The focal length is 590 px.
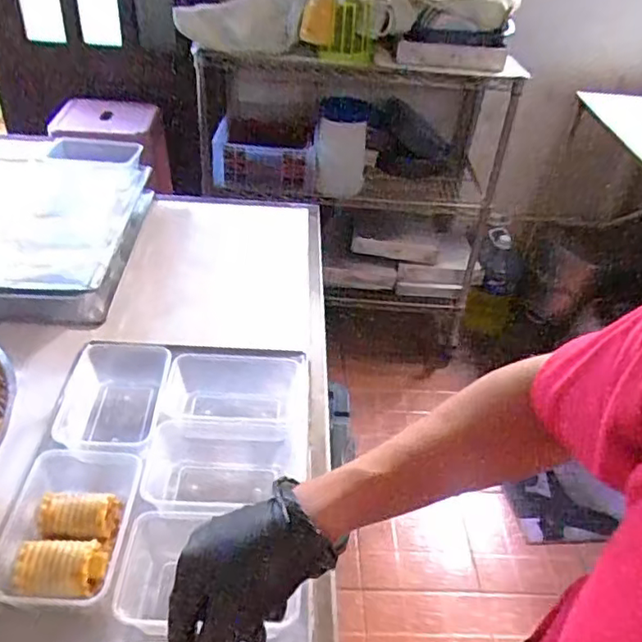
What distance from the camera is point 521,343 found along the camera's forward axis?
227.9cm

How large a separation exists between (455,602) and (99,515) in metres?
1.144

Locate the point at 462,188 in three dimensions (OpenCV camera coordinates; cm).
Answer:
(48.6, -45.8, 204.1)

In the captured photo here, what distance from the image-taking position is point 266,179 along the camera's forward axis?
185.4cm

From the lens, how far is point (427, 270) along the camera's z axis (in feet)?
6.660

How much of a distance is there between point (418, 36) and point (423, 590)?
1371mm

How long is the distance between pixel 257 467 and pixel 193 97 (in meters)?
1.341

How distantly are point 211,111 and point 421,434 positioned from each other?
1575 millimetres

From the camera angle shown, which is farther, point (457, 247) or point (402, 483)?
point (457, 247)

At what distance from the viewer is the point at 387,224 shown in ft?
6.203

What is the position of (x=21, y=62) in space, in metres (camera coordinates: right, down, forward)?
(-1.067, -0.921, 2.084)

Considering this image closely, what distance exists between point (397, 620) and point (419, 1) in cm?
152.1

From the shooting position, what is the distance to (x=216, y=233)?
126.2 centimetres

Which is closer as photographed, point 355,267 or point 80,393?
point 80,393

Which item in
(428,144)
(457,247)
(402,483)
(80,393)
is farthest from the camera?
(457,247)

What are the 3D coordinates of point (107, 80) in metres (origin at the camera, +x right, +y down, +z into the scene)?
(-0.791, -0.888, 2.165)

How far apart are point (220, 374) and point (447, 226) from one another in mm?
1313

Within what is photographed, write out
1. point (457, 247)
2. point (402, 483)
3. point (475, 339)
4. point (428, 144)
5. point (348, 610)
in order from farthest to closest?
point (475, 339)
point (457, 247)
point (428, 144)
point (348, 610)
point (402, 483)

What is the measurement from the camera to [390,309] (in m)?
2.103

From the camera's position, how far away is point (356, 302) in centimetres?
208.7

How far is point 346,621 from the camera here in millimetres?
1398

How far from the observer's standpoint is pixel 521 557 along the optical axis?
1564 millimetres

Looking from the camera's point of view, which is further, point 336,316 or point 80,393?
point 336,316
